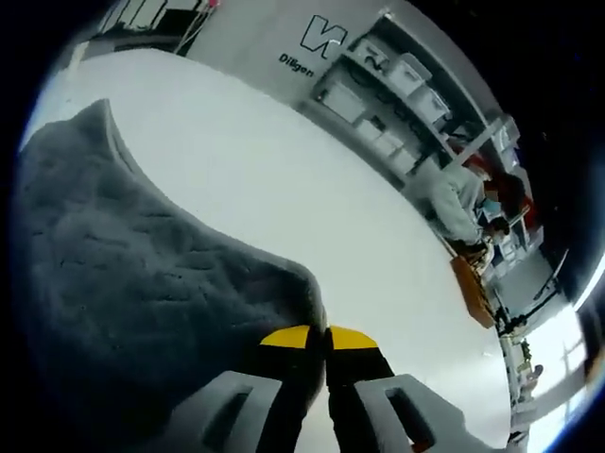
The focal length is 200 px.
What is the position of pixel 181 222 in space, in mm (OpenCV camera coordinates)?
(-96, -10, 121)

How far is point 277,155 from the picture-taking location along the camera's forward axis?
29.9cm

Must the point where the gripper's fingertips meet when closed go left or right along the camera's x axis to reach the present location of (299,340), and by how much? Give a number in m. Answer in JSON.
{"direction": "left", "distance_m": 0.018}

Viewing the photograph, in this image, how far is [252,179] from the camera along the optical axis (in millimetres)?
223

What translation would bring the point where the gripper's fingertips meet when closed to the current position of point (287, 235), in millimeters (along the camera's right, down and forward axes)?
(-38, -56, 76)

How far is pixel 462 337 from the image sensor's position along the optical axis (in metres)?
0.338

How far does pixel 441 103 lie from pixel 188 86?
1.850m

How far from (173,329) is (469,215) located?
3.782ft

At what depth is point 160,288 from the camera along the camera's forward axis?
0.297 feet

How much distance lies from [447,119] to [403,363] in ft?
8.803

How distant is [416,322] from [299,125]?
1.743 ft

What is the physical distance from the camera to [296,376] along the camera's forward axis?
61mm

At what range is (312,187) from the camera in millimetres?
300

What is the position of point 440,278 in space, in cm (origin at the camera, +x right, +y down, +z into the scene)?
(33.0, 11.3, 44.0)

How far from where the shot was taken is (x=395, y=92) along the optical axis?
3.985 feet

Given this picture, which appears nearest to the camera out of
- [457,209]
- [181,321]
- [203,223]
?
[181,321]

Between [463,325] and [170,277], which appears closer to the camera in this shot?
[170,277]

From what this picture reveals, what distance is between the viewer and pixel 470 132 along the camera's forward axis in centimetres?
173.1

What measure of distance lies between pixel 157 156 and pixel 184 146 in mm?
41

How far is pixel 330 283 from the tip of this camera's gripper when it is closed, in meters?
0.071

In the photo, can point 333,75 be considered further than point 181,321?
Yes

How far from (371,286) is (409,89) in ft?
5.723

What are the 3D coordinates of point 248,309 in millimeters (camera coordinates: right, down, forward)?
(-41, 47, 116)

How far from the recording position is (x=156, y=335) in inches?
2.96

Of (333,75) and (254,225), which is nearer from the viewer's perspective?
(254,225)

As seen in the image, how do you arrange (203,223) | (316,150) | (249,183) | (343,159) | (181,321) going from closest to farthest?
(181,321), (203,223), (249,183), (316,150), (343,159)

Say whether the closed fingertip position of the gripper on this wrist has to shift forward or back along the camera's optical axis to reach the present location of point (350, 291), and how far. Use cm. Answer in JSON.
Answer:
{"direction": "forward", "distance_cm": 8.1}
